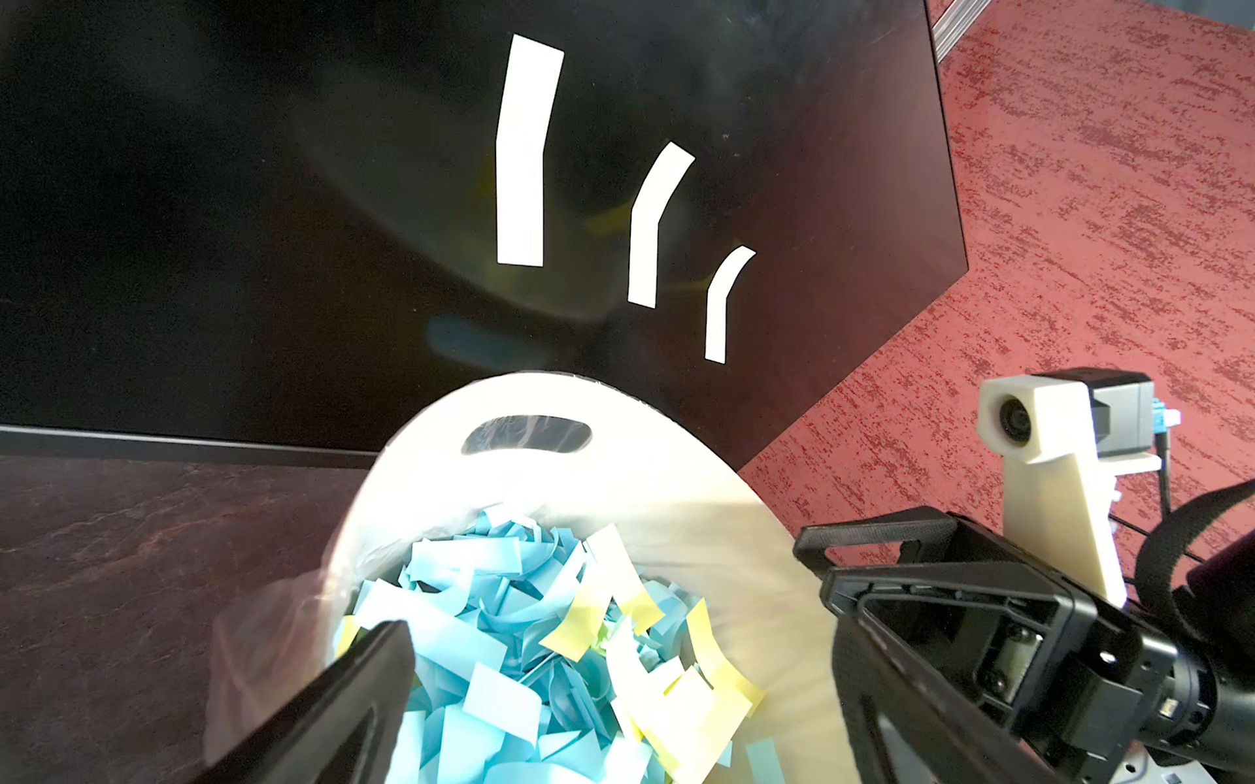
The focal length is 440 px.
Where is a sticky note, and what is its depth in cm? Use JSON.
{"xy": [503, 703], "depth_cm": 18.3}
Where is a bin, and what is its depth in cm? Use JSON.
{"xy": [642, 477], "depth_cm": 30.4}
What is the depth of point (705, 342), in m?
0.335
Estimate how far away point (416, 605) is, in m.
0.215
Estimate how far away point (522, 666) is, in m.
0.210
